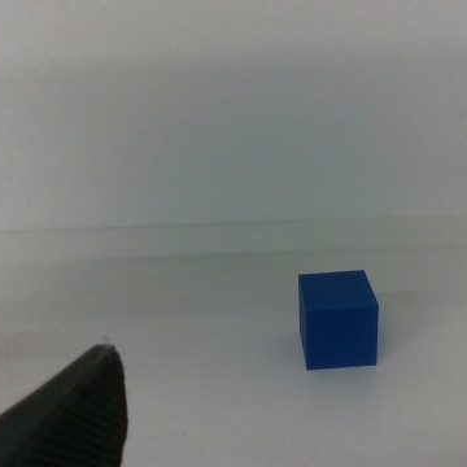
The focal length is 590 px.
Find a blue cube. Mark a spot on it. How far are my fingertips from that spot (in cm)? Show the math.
Where the fingertips would meet: at (305, 388), depth ~ 11.9 cm
Blue cube: at (340, 319), depth ~ 39.5 cm
Forward = object depth - fingertip depth = 39.5 - 11.9 = 27.6 cm
Right of the fingertips ~ 3.9 cm
Down from the fingertips ~ 2.7 cm
Straight-line distance = sqrt(forward**2 + right**2 + down**2) = sqrt(27.6**2 + 3.9**2 + 2.7**2) = 28.0 cm
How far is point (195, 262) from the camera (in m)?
0.58
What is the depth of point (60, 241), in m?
0.63
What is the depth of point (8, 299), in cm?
52.6
